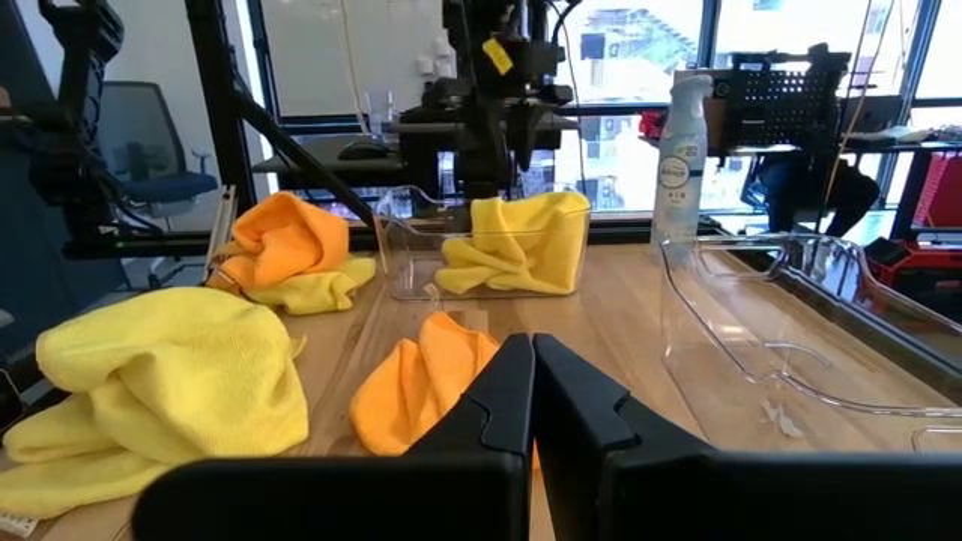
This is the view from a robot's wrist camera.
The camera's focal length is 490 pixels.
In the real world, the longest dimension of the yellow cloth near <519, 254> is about 16.8 centimetres.
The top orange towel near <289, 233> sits 59.0 centimetres from the camera.
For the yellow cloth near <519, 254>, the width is 10.5 centimetres.
